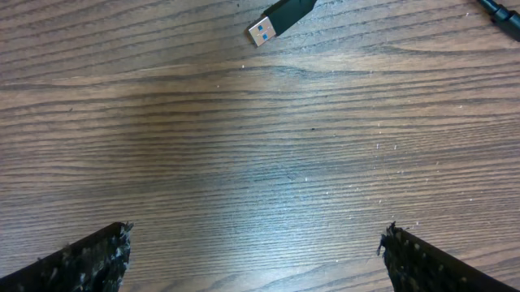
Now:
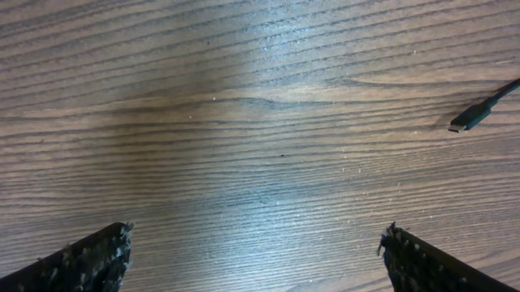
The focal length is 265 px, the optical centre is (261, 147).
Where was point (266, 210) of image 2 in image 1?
[294, 186]
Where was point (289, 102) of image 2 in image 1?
[323, 71]
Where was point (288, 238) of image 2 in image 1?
[316, 217]
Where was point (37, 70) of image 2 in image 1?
[65, 36]
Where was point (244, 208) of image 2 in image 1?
[271, 184]
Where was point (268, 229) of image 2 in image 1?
[295, 207]
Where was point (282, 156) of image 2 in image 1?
[312, 129]
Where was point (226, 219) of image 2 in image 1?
[252, 194]
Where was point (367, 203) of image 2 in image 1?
[401, 182]
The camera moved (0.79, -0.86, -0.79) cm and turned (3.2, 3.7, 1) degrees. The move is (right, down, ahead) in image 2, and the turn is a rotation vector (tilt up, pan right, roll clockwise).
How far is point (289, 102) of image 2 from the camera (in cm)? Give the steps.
Match in image 1: (323, 71)
Lens distortion: small
With the camera's turn undone = (323, 71) rotated by (-3.2, -3.7, -1) degrees = (303, 87)
Parallax in y = 87 - 102 = -15 px
Pixels from centre = 87 - 147 = -60 px
Depth = (focal length * move down - pixels from centre * move ahead) / parallax = (265 * (-0.86) - (-60) * (-0.79)) / (-15) = (-227.9 - 47.4) / (-15) = -275.3 / (-15) = 18.4 cm
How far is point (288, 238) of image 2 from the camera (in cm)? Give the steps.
Match in image 1: (316, 217)
Lens distortion: small
With the camera's turn undone = (316, 217) rotated by (-3.2, -3.7, -1) degrees = (300, 231)
Parallax in x = 300 - 288 = 12 px
Pixels from centre = 300 - 261 = 39 px
Depth = (focal length * move right - pixels from centre * move ahead) / parallax = (265 * 0.79 - 39 * (-0.79)) / 12 = (209.35 - (-30.81)) / 12 = 240.16 / 12 = 20.0 cm
